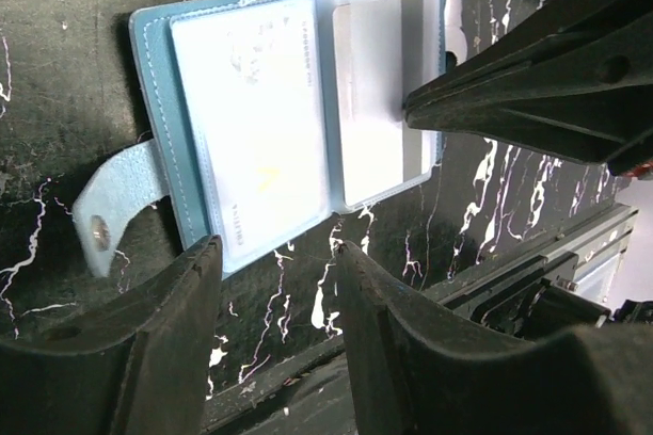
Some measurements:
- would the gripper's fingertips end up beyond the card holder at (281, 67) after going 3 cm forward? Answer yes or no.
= No.
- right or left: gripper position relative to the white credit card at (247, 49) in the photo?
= right
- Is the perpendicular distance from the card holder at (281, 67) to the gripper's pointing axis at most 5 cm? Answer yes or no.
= Yes.
